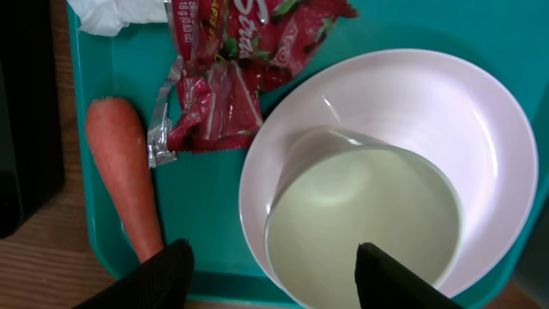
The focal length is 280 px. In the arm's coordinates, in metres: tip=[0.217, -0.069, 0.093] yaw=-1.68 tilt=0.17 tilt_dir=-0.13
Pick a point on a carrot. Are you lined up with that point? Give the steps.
Carrot: at (117, 142)
Spot straight below the gripper: (272, 230)
Gap right in the image ≈ -0.094 m
Gap up in the image ≈ 0.019 m
Image right, in the arm's axes = (cos(yaw), sin(yaw)) = (cos(-1.68), sin(-1.68)) = (-0.109, -0.994)
Image up, in the arm's axes = (-sin(yaw), cos(yaw)) = (0.994, -0.109)
Move = gap right × image right + gap up × image up = -0.094 × (-0.109, -0.994) + 0.019 × (0.994, -0.109) = (0.029, 0.091) m
New position = tip + move = (0.217, -0.069) + (0.029, 0.091) = (0.246, 0.022) m
Distance to move = √(0.029² + 0.091²) = 0.096 m
Lined up (within 0.02 m)? 0.096 ≥ 0.02, so no
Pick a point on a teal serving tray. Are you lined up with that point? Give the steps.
Teal serving tray: at (489, 31)
Spot straight below the gripper: (272, 230)
Gap right in the image ≈ 0.128 m
Gap up in the image ≈ 0.086 m
Image right, in the arm's axes = (cos(yaw), sin(yaw)) = (cos(-1.68), sin(-1.68)) = (-0.109, -0.994)
Image up, in the arm's axes = (-sin(yaw), cos(yaw)) = (0.994, -0.109)
Move = gap right × image right + gap up × image up = 0.128 × (-0.109, -0.994) + 0.086 × (0.994, -0.109) = (0.072, -0.137) m
New position = tip + move = (0.217, -0.069) + (0.072, -0.137) = (0.289, -0.206) m
Distance to move = √(0.072² + (-0.137)²) = 0.155 m
Lined up (within 0.02 m)? 0.155 ≥ 0.02, so no
